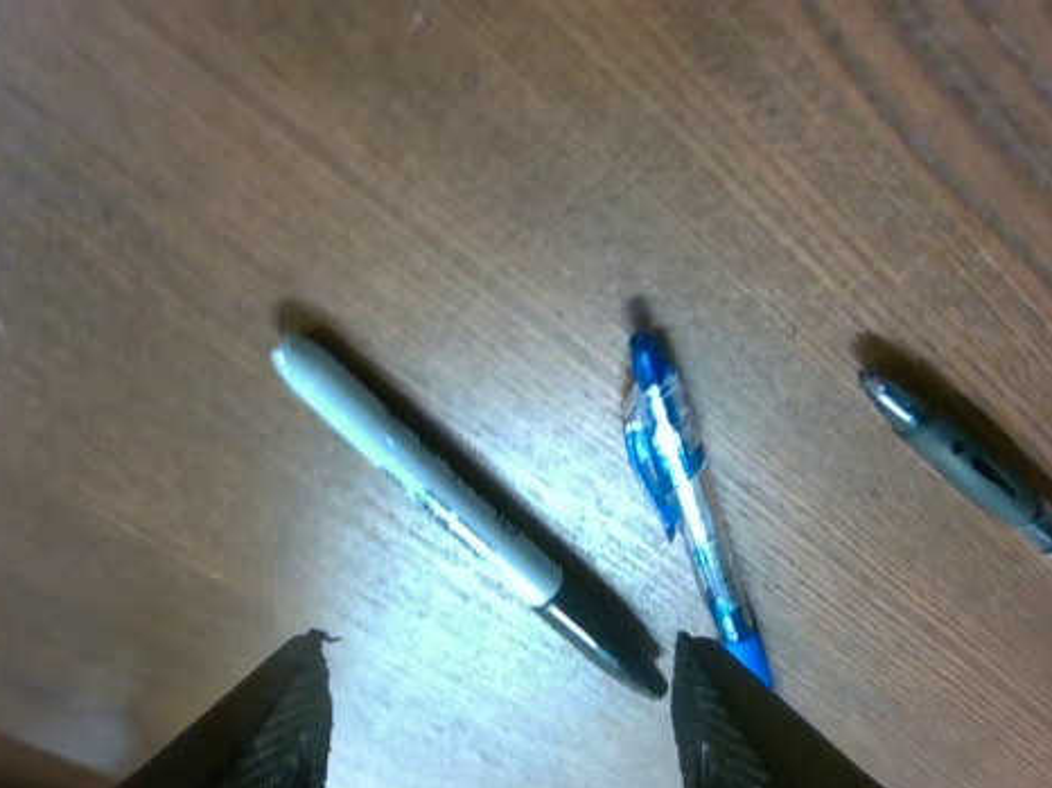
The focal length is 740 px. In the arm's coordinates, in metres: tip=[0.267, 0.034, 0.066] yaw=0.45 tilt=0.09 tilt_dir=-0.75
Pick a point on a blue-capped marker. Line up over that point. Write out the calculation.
Blue-capped marker: at (660, 430)
Where the gripper would land: (496, 390)
Error right in the picture ~ 0.035 m
Error up in the picture ~ -0.005 m
Picture right, in the arm's axes = (cos(yaw), sin(yaw)) = (cos(0.45), sin(0.45)) = (0.900, 0.435)
Picture up, in the arm's axes = (-sin(yaw), cos(yaw)) = (-0.435, 0.900)
Move = error right * picture right + error up * picture up = 0.035 * (0.900, 0.435) + (-0.005) * (-0.435, 0.900) = (0.034, 0.011) m
Target = tip + move = (0.267, 0.034) + (0.034, 0.011) = (0.301, 0.045) m
Length of the move = sqrt(0.034**2 + 0.011**2) = 0.036 m
Lined up before the move (within 0.02 m)? 0.036 >= 0.02, so no
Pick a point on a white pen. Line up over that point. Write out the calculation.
White pen: at (590, 622)
Where the gripper would land: (496, 390)
Error right in the picture ~ 0.024 m
Error up in the picture ~ -0.063 m
Picture right, in the arm's axes = (cos(yaw), sin(yaw)) = (cos(0.45), sin(0.45)) = (0.900, 0.435)
Picture up, in the arm's axes = (-sin(yaw), cos(yaw)) = (-0.435, 0.900)
Move = error right * picture right + error up * picture up = 0.024 * (0.900, 0.435) + (-0.063) * (-0.435, 0.900) = (0.049, -0.046) m
Target = tip + move = (0.267, 0.034) + (0.049, -0.046) = (0.316, -0.012) m
Length of the move = sqrt(0.049**2 + (-0.046)**2) = 0.067 m
Lined up before the move (within 0.02 m)? 0.067 >= 0.02, so no
